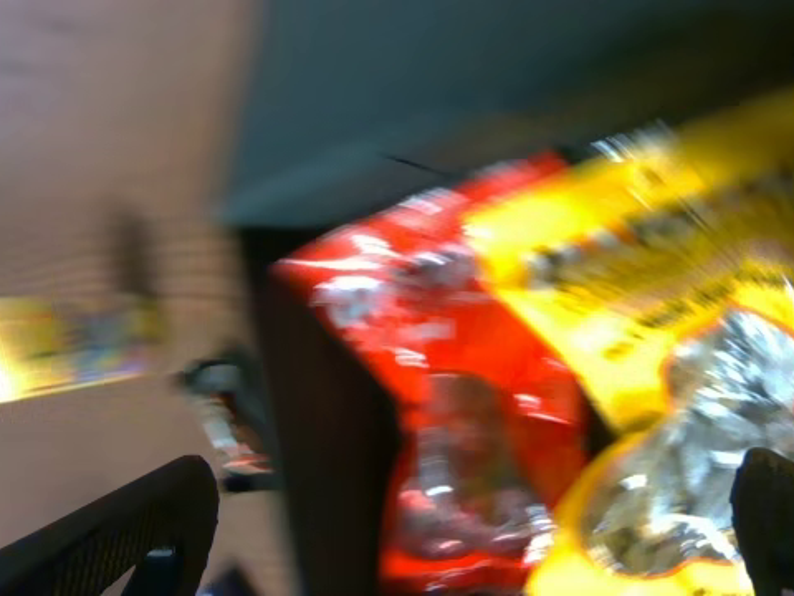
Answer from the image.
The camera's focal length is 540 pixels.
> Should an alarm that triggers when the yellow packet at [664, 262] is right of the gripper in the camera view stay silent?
no
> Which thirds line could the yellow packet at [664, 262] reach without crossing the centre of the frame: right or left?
right
